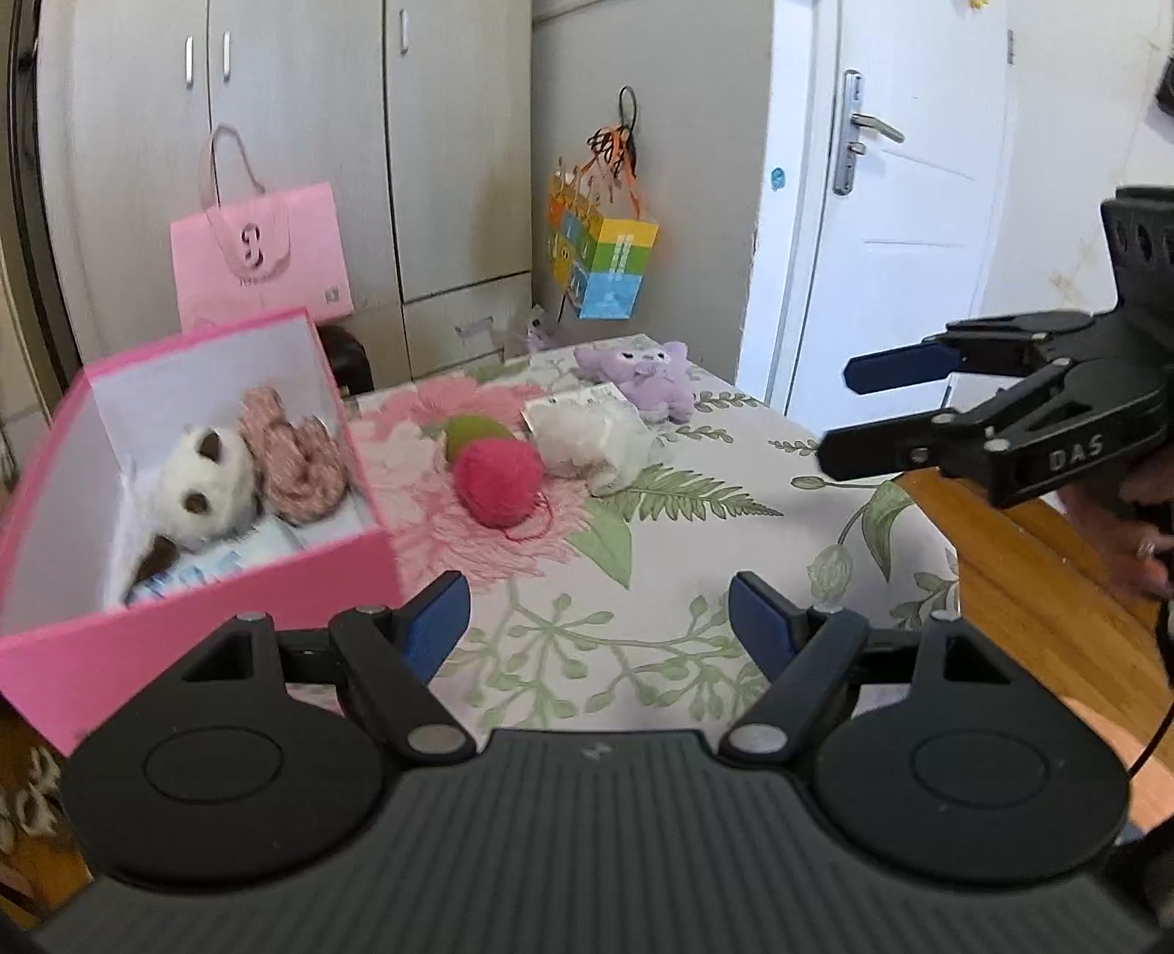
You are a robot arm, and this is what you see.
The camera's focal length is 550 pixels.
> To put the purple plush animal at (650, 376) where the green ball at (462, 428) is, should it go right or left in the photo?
left
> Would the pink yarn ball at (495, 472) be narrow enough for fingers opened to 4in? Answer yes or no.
yes
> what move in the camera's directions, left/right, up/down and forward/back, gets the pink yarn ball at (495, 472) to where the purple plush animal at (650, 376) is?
right 4.2in / up 3.0in / forward 4.8in
